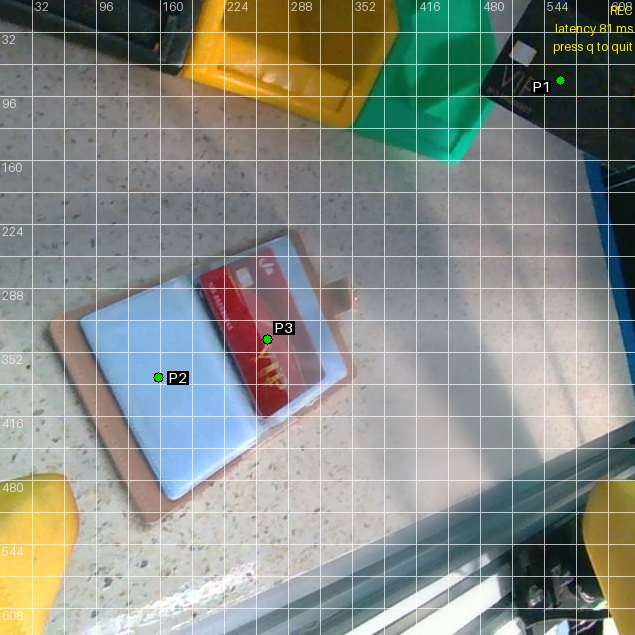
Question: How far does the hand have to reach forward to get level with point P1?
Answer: About 218 mm, forward only.

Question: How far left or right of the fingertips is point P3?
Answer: 35 mm to the left, roughly.

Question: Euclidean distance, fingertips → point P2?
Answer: Around 175 mm, I'd say.

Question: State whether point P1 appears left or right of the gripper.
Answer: Should be right.

